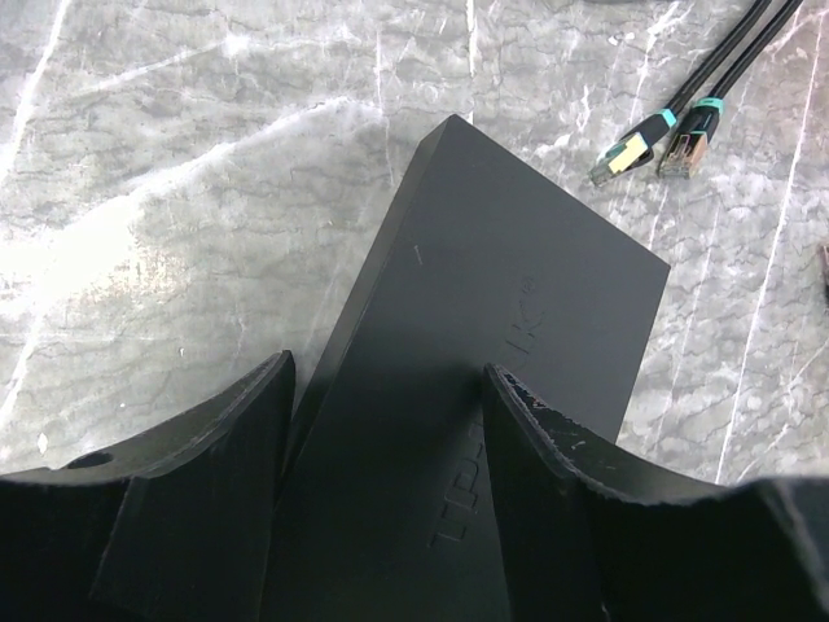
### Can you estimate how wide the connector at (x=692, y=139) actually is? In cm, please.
1.5 cm.

